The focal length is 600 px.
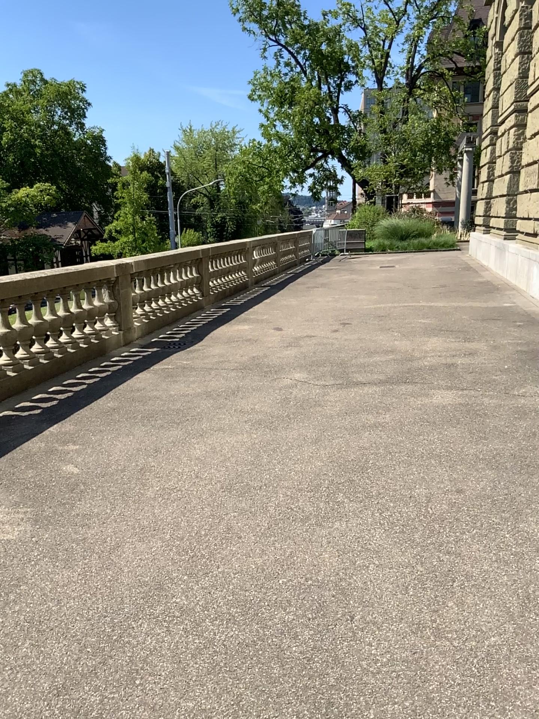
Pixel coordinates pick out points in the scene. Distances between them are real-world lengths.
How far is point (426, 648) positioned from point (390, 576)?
43 centimetres

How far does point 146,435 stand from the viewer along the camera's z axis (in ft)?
14.1

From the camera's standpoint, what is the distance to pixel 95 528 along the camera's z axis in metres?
3.01

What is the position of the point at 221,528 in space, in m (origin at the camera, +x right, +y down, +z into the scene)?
(-0.23, 0.87, 2.94)

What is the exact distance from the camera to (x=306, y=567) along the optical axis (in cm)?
258

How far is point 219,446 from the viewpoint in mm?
4000

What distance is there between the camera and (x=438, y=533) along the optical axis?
2.79 metres

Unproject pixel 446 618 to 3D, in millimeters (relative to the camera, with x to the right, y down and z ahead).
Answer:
(662, 990, 2221)

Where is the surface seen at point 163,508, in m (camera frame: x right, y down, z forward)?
(-0.56, 0.83, 3.18)

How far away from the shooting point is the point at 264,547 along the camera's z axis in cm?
275

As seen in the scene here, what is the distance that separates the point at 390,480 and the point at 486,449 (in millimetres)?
764

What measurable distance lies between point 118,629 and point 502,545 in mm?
1680

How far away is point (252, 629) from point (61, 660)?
681 mm

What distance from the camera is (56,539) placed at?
2932 millimetres

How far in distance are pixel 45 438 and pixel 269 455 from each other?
1.79m

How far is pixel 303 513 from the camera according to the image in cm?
305

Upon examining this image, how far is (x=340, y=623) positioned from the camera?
221 cm
